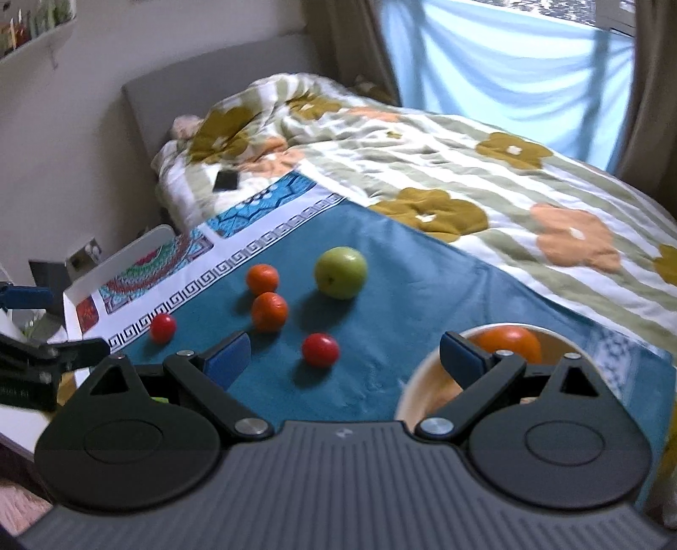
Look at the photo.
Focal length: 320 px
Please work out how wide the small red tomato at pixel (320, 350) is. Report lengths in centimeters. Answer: 3.4 cm
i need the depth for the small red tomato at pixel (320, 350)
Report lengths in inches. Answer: 10.4 in
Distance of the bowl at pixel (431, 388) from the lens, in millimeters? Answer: 231 mm
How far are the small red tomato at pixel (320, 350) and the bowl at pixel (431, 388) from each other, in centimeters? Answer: 9.9 cm
